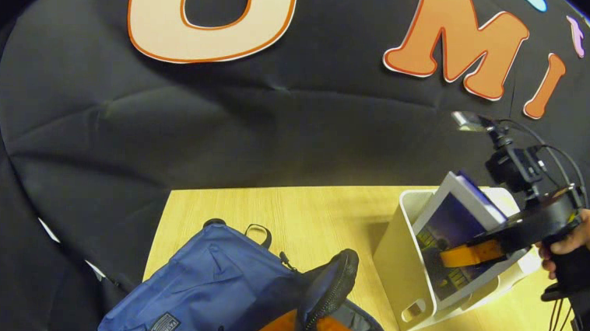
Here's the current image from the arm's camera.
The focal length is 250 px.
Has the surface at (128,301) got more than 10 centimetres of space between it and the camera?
Yes.
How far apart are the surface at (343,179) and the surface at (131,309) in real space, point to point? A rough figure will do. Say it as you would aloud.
Fifty-eight centimetres.
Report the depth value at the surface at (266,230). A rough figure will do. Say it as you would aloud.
Fifty-four centimetres.
